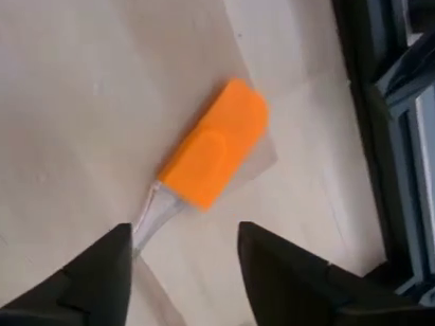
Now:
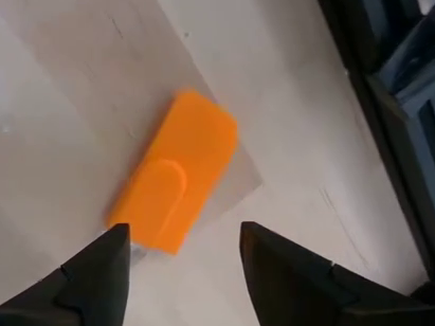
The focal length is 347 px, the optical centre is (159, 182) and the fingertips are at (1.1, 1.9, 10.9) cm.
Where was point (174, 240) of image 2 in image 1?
[207, 200]
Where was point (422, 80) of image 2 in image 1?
[405, 93]
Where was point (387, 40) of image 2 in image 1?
[384, 61]
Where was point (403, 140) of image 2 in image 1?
[384, 139]
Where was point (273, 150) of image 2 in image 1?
[288, 137]
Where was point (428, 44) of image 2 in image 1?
[412, 67]
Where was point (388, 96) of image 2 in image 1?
[381, 100]
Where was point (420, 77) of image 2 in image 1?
[404, 90]
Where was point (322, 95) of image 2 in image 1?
[328, 100]
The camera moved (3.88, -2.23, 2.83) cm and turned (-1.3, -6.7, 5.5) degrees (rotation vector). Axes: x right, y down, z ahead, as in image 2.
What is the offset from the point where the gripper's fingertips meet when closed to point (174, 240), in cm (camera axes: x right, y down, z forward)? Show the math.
In image 1: (207, 200)
Lens distortion: small
With the camera's turn undone = (207, 200) rotated by (1.3, 6.7, -5.5) degrees = (250, 186)
Shift in x = 250 − 174 = 76 px
Pixels from centre = 250 − 159 = 91 px
Depth = (focal length × move right − pixels from centre × move ahead) / shift = (347 × 3.88 − 91 × 2.83) / 76 = (1346.36 − 257.53) / 76 = 1088.83 / 76 = 14.3 cm
Right of the camera = (x − centre x) × depth / focal length = (174 − 159) × 14.3 / 347 = 0.6 cm
Down from the camera = (y − centre y) × depth / focal length = (240 − 182) × 14.3 / 347 = 2.4 cm
From the fingertips = (right, down, depth) − fingertips = (0.6, 2.4, 14.3) − (1.1, 1.9, 10.9) = (-0.5, 0.5, 3.4) cm
Would closing now pinch that exact spot? no
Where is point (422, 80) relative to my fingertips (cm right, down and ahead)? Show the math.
In image 1: (405, 93)
Lens distortion: small
With the camera's turn undone = (405, 93) rotated by (1.3, 6.7, -5.5) degrees = (462, 48)
Shift in x = 462 − 422 = 40 px
Pixels from centre = 462 − 159 = 303 px
Depth = (focal length × move right − pixels from centre × move ahead) / shift = (347 × 3.88 − 303 × 2.83) / 40 = (1346.36 − 857.49) / 40 = 488.87 / 40 = 12.2 cm
Right of the camera ≈ 9.4 cm
Down from the camera ≈ -3.7 cm
From the fingertips = (right, down, depth) − fingertips = (9.4, -3.7, 12.2) − (1.1, 1.9, 10.9) = (8.3, -5.6, 1.3) cm
Would closing now pinch that exact spot? no
